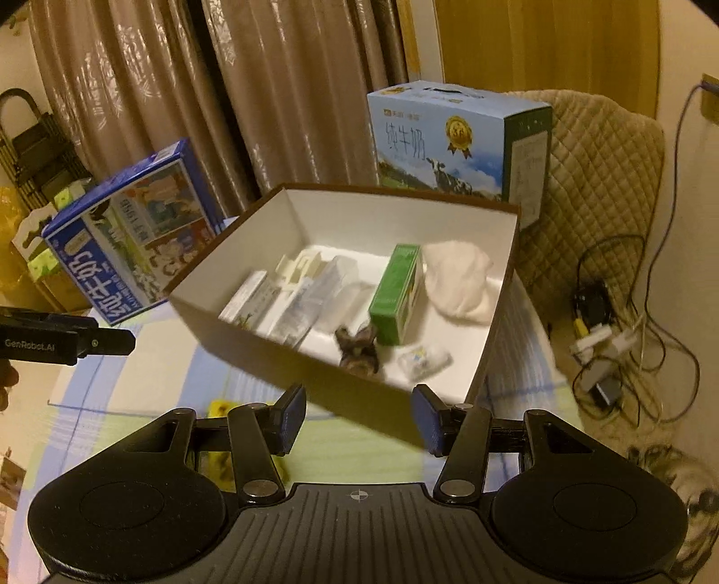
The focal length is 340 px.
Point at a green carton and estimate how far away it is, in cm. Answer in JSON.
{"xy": [396, 292], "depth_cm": 35.7}
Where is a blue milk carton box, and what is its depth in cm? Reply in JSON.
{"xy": [130, 234], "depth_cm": 41.6}
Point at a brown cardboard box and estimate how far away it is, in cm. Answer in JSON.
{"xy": [315, 382], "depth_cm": 28.4}
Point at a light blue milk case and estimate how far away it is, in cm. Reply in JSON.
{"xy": [450, 139], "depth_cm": 39.9}
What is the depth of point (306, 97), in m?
1.219
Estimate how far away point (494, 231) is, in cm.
35.8
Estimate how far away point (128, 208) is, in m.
0.388
